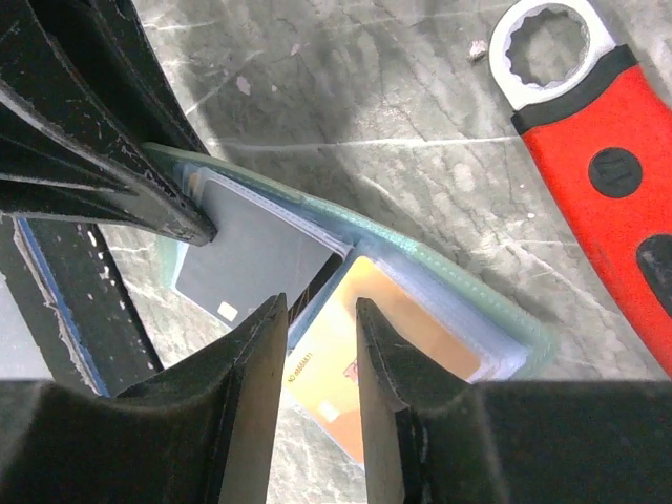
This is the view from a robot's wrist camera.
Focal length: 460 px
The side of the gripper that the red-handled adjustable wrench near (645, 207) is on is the right.
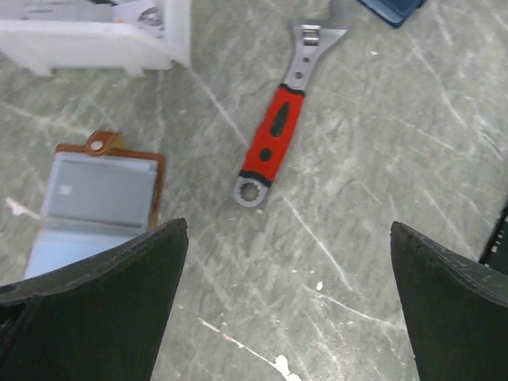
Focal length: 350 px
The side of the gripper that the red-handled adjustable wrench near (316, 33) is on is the right.
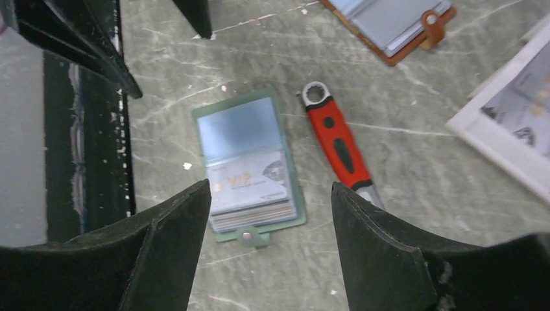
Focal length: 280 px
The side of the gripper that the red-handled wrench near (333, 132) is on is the right.
